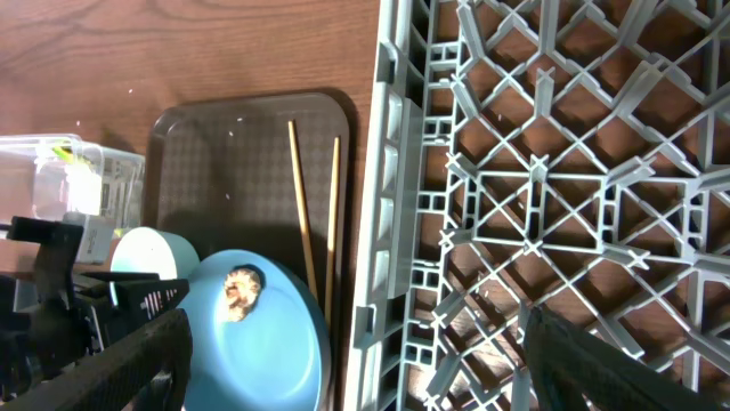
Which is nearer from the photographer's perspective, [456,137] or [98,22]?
[456,137]

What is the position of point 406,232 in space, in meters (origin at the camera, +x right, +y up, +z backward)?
(0.038, -0.024, -0.311)

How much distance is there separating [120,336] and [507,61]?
1.314 ft

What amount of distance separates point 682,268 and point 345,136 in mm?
288

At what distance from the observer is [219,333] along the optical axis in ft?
1.338

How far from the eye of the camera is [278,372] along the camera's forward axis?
0.389m

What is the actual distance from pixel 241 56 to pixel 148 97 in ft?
0.538

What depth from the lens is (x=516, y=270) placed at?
11.84 inches

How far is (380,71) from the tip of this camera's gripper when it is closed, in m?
0.214

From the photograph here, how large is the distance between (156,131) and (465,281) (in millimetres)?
423

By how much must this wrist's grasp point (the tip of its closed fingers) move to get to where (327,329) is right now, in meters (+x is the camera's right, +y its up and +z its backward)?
(-0.032, -0.087, -0.266)

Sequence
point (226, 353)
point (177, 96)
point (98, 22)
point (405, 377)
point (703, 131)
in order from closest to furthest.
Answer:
point (703, 131), point (405, 377), point (226, 353), point (177, 96), point (98, 22)

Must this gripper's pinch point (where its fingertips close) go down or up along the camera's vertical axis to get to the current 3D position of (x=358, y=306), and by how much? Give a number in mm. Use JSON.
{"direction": "down", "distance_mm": 36}

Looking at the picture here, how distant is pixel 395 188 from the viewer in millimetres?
289

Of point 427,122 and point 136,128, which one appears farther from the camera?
point 136,128

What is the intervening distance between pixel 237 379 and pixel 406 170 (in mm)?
296

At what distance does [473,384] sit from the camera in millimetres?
301

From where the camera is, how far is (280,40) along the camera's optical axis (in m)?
0.420

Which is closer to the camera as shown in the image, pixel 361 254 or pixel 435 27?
pixel 361 254

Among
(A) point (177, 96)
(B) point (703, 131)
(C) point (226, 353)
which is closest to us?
(B) point (703, 131)

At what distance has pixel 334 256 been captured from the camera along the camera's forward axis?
1.208 ft

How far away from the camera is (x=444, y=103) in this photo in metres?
0.331

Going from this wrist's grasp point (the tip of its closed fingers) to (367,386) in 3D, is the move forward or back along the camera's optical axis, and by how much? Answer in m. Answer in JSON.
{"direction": "forward", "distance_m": 0.177}

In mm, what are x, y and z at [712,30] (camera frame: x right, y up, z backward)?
(241, 119, -253)

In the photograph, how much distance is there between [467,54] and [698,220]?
21.1cm

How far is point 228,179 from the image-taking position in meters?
0.433

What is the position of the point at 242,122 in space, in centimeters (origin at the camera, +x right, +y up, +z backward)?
(-13.8, 9.4, -42.9)
